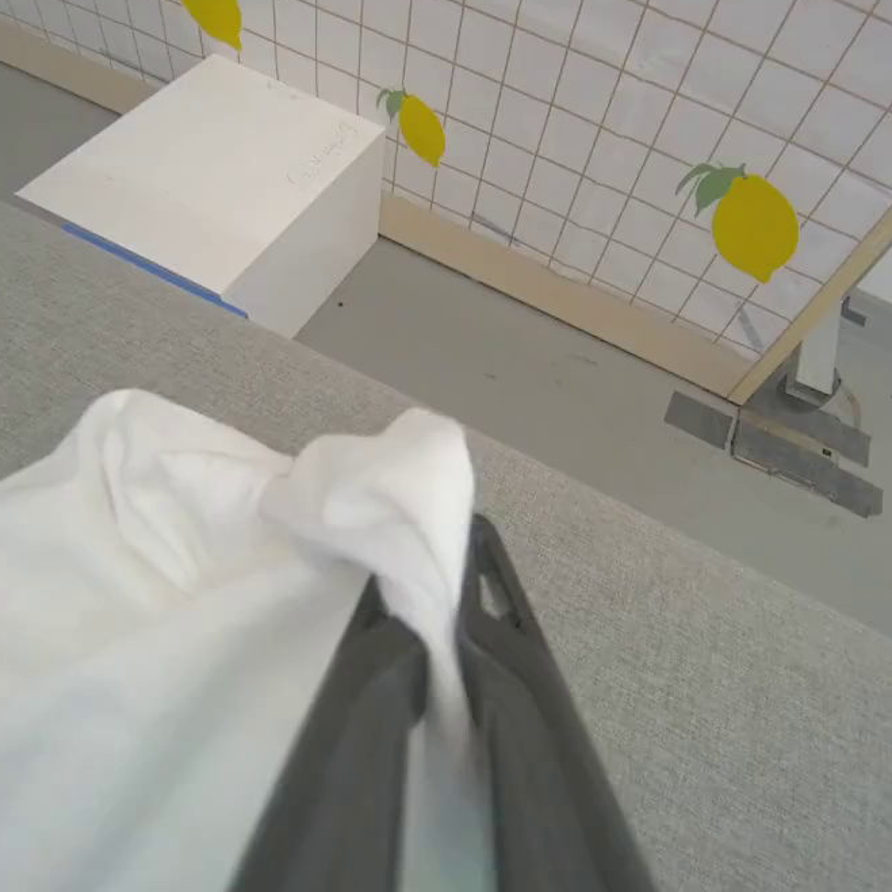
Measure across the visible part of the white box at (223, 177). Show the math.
Physical size ≈ 28.9 cm
Edge pixels: (113, 123), (367, 248)
Size in the image = √((367 − 113)² + (248 − 123)²) = 283 px
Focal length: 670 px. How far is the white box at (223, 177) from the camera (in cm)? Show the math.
Depth = focal length × physical size ÷ size in the image = 670 × 28.9 ÷ 283 = 68.4 cm
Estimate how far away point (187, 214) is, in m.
0.601
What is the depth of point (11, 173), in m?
0.807
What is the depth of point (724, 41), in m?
0.503
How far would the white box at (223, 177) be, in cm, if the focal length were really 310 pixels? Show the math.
Depth = focal length × physical size ÷ size in the image = 310 × 28.9 ÷ 283 = 31.7 cm
